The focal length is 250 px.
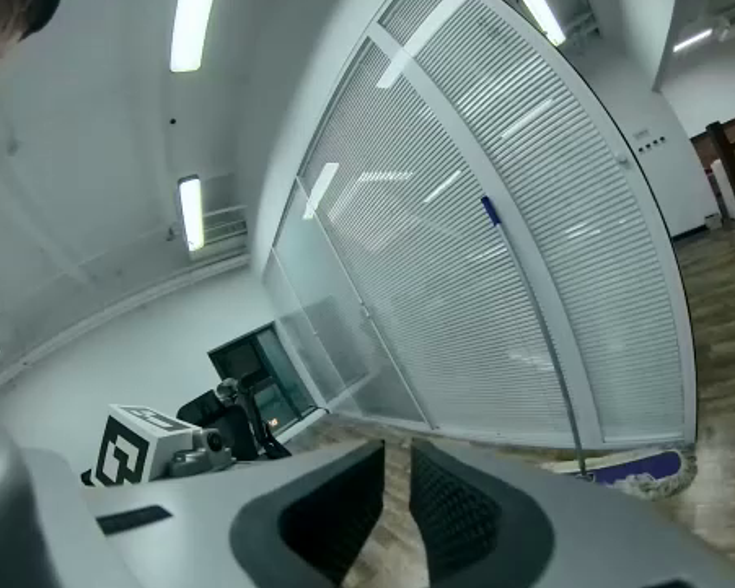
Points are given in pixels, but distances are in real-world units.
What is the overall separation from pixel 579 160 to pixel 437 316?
3.510 ft

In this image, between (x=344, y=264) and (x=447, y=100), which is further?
(x=344, y=264)

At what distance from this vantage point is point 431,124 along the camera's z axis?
104.0 cm

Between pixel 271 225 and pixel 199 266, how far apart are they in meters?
1.780

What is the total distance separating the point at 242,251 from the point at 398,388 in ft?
11.423

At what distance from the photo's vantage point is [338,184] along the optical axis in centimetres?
171.5

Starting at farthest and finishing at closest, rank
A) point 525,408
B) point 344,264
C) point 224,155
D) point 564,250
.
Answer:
point 224,155 > point 344,264 > point 525,408 > point 564,250

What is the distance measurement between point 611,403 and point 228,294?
16.001 ft

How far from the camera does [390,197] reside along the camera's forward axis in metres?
1.400

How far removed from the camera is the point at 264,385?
4.137 metres

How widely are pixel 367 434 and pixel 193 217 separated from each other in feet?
10.232

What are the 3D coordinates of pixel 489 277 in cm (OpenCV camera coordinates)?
(58.2, -8.7, 109.2)

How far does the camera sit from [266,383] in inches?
164.13

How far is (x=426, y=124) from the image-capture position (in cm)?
105.8

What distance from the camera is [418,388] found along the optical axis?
6.120ft

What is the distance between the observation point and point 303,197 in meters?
2.121

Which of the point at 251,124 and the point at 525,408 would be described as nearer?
the point at 525,408

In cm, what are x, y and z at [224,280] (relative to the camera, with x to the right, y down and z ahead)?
(-251.3, -26.1, 409.3)

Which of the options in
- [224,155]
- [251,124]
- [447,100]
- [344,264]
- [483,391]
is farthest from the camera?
[224,155]

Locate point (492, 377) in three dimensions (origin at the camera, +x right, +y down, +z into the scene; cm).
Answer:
(72.8, 48.0, 126.5)

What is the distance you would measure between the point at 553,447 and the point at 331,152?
8.022 ft

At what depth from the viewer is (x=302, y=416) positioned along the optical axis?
165.38 inches

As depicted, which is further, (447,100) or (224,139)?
(224,139)
